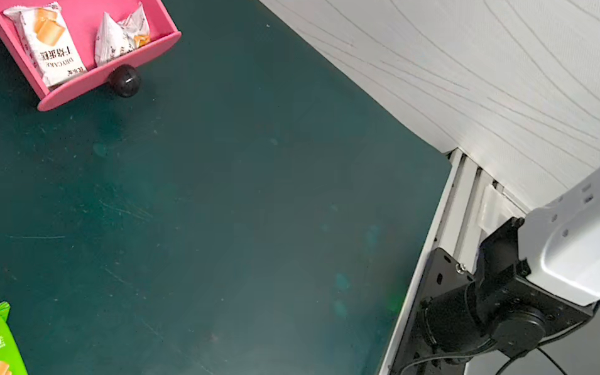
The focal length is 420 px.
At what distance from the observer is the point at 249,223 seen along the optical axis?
430 millimetres

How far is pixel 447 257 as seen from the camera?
21.61 inches

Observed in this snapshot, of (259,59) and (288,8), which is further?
(288,8)

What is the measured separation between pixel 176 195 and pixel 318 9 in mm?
389

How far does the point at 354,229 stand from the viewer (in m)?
0.505

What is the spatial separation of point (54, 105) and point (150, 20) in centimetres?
13.6

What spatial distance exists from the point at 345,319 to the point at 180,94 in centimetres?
28.6

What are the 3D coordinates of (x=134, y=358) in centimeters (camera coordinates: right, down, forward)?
(-12.9, 12.5, 30.6)

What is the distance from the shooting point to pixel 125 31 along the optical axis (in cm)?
38.8

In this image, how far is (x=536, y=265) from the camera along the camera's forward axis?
1.182 ft

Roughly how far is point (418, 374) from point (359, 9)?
0.452 meters

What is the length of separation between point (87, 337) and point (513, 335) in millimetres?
345

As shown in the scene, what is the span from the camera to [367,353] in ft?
1.411

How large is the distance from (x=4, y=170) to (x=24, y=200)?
0.031 meters

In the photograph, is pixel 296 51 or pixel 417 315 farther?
pixel 296 51

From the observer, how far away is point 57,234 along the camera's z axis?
12.43 inches

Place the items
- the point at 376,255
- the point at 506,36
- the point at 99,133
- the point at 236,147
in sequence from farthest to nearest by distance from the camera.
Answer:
the point at 506,36 → the point at 376,255 → the point at 236,147 → the point at 99,133

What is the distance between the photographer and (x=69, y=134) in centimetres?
36.6

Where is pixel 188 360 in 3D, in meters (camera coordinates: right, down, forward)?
(-0.092, 0.133, 0.329)

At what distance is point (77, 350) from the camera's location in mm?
285

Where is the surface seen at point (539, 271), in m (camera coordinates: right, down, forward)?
(0.172, 0.060, 0.360)

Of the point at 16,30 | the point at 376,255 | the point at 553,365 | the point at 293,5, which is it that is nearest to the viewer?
the point at 16,30

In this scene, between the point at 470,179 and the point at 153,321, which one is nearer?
the point at 153,321
